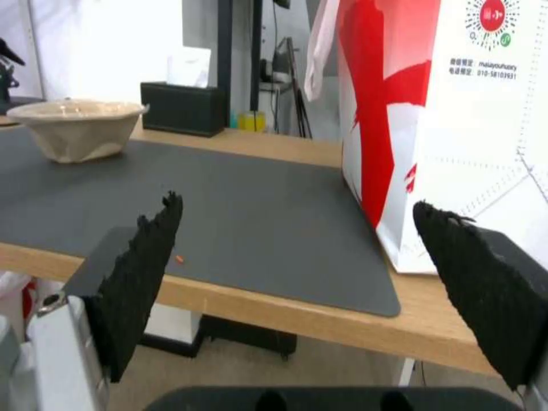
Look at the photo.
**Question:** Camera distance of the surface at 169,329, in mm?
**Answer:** Approx. 1286mm

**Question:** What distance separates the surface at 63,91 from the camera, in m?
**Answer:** Approx. 0.961m

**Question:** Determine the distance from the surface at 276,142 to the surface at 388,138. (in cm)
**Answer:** Approx. 50.4cm

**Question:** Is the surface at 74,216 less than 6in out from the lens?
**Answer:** No

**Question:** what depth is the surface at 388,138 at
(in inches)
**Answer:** Approx. 11.5in

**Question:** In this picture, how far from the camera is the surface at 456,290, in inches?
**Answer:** Approx. 3.9in

